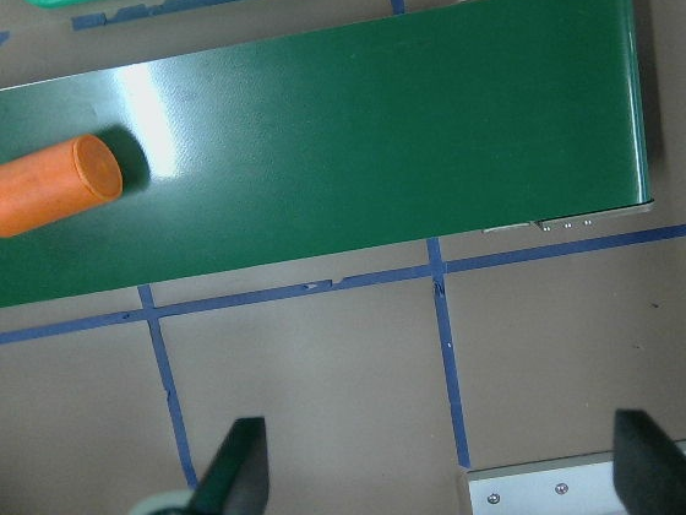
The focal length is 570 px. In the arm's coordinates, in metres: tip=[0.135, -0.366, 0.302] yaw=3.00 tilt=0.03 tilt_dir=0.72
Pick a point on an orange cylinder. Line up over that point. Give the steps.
Orange cylinder: pixel (71, 177)
Going straight down, the gripper lands at: (417, 241)
Offset right in the image ≈ -0.221 m
Offset up in the image ≈ 0.062 m
Image right, in the arm's axes = (cos(yaw), sin(yaw)) = (cos(3.00), sin(3.00)) = (-0.990, 0.141)
Image up, in the arm's axes = (-sin(yaw), cos(yaw)) = (-0.141, -0.990)
Move = offset right × image right + offset up × image up = -0.221 × (-0.990, 0.141) + 0.062 × (-0.141, -0.990) = (0.210, -0.093) m
Target = tip + move = (0.135, -0.366) + (0.210, -0.093) = (0.345, -0.459) m
Distance to move = √(0.210² + (-0.093)²) = 0.230 m
Lined up before the move (within 0.02 m)? 0.230 ≥ 0.02, so no
